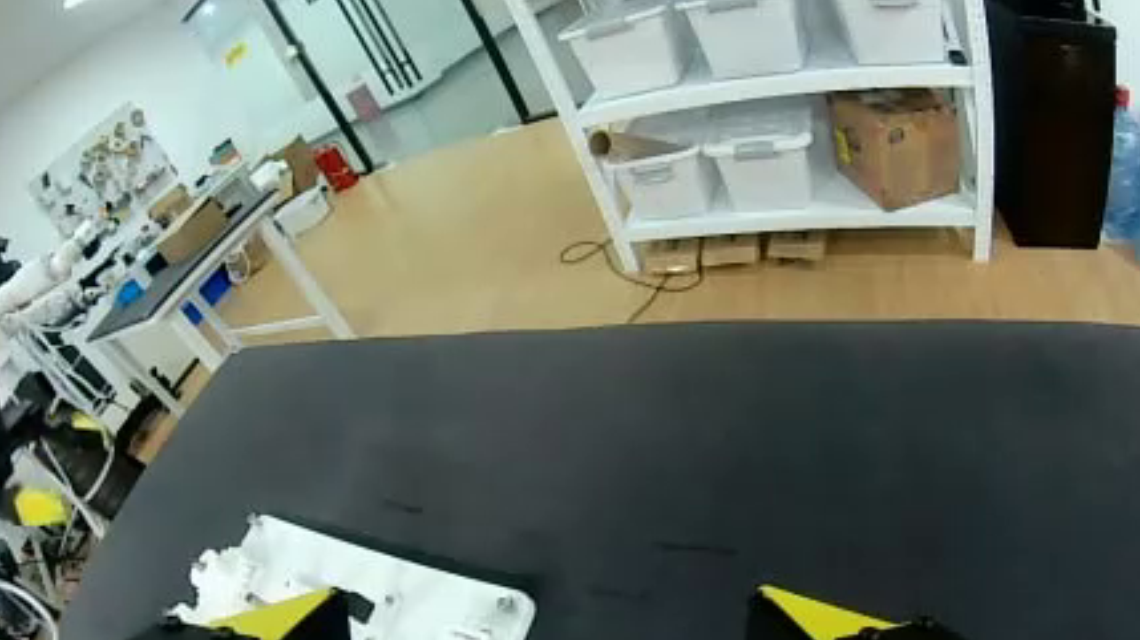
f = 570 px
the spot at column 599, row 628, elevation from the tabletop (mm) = 0
